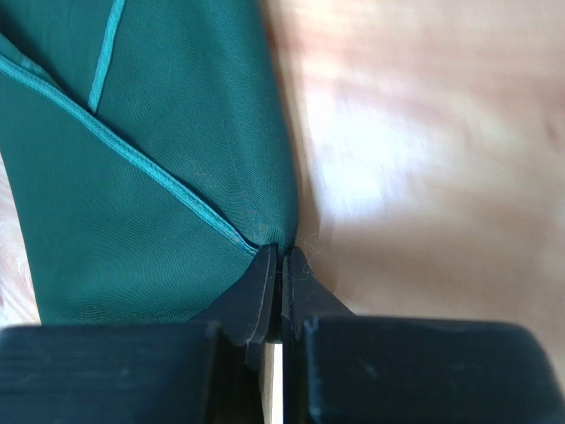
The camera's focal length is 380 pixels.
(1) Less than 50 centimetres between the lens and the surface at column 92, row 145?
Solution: Yes.
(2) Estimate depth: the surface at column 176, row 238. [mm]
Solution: 184 millimetres.
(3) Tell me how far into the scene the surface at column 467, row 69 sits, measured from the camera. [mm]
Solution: 108 millimetres.
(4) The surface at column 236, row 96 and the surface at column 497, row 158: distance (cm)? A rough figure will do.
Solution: 9 centimetres.
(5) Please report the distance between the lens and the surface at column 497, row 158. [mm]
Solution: 109 millimetres.
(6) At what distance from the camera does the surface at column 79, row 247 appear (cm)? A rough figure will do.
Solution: 23 centimetres.
